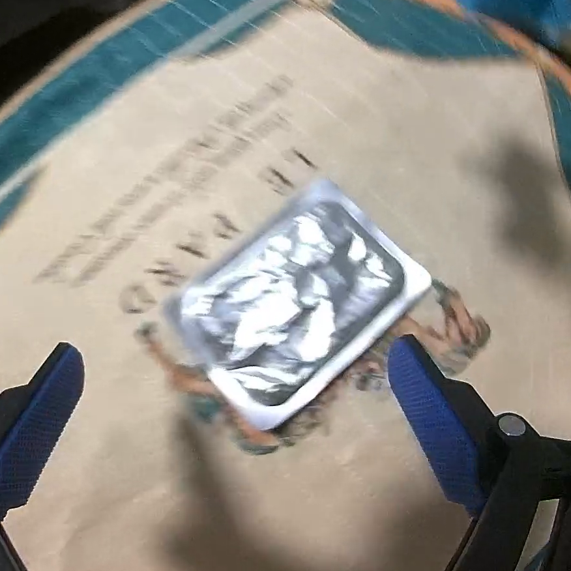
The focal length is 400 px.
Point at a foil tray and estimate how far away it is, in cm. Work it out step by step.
Pixel: (296, 303)
Endpoints: (208, 377), (380, 230)
Size in pixels = √((380 - 208)² + (377 - 230)²) = 226 px
True size ≈ 9.7 cm
Depth = focal length · true size / size in pixels = 400 · 9.7 / 226 = 17.2 cm
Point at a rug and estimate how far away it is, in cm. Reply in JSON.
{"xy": [304, 58], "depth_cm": 21.7}
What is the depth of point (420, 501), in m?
0.124
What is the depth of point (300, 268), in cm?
16.4
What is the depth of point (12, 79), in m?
0.589
